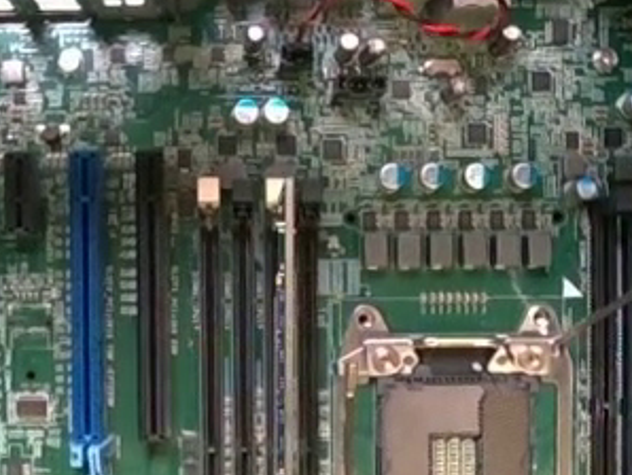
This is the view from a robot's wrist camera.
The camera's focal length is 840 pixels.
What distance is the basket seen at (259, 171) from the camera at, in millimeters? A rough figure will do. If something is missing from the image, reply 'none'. none
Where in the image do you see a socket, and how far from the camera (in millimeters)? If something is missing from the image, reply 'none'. (450, 469), 269 mm
